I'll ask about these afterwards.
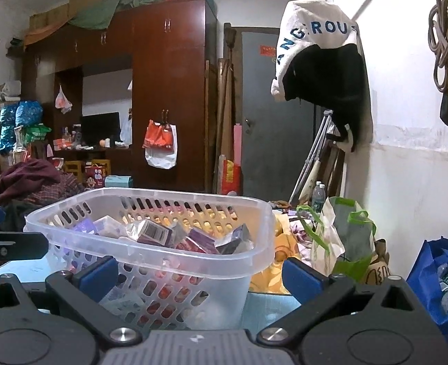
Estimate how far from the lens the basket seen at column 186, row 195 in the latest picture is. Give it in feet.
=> 1.2 feet
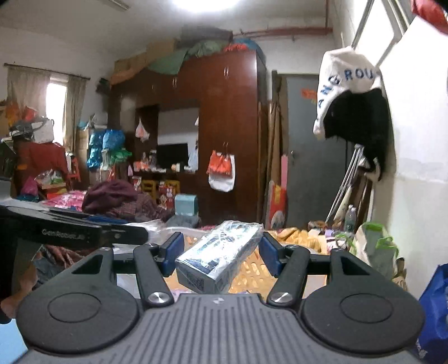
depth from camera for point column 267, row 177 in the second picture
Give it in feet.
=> 8.6 feet
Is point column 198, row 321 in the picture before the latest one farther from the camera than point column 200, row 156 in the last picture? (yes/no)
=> no
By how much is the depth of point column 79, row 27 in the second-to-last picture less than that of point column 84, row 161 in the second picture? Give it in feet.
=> 2.2 feet
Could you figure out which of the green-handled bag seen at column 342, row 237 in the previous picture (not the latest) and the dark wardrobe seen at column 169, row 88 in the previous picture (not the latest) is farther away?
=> the dark wardrobe
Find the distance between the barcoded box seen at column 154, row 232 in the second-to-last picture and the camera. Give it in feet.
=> 0.9 feet
